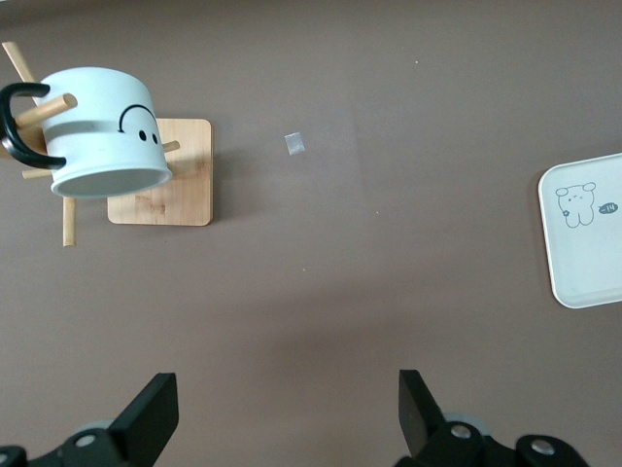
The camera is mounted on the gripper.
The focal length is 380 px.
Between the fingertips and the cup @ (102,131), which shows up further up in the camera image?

The cup @ (102,131).

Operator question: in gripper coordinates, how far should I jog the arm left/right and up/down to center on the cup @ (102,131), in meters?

Left: 0.156 m, then up: 0.133 m.

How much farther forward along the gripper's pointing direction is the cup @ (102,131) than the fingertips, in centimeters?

14.1 cm.

